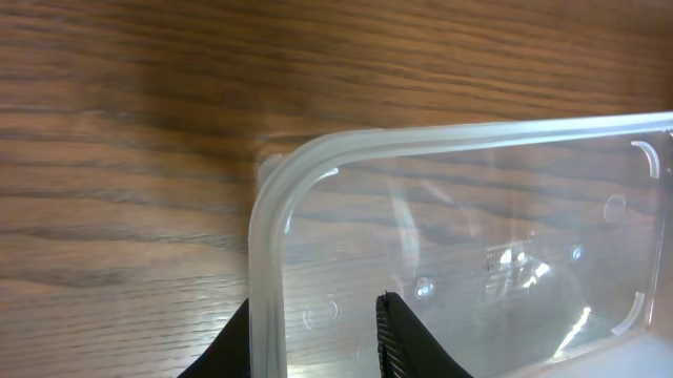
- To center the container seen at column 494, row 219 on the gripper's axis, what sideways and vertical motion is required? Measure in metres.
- Right: 0.097 metres; down: 0.037 metres
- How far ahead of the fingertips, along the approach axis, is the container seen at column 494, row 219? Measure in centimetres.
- 10.9 centimetres
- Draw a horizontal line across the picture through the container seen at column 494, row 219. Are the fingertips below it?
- Yes
